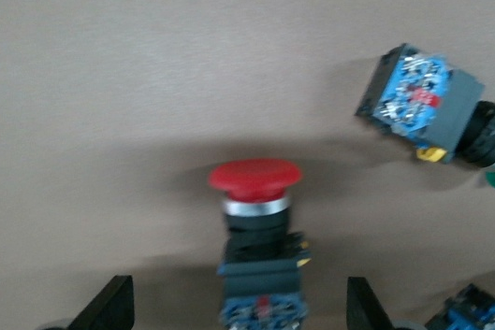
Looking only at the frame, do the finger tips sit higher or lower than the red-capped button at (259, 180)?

lower

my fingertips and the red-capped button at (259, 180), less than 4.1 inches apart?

yes

